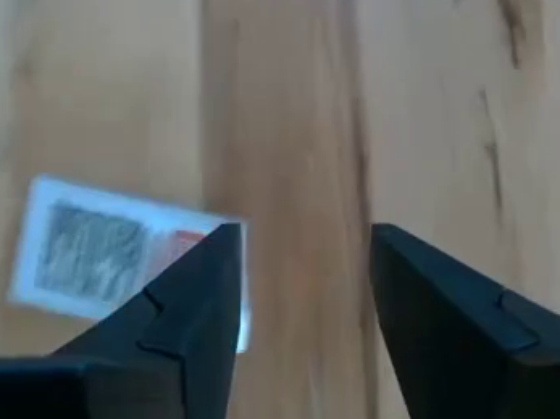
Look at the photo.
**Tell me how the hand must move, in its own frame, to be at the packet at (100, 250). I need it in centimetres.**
left by 5.5cm, down by 2.1cm, forward by 3.2cm

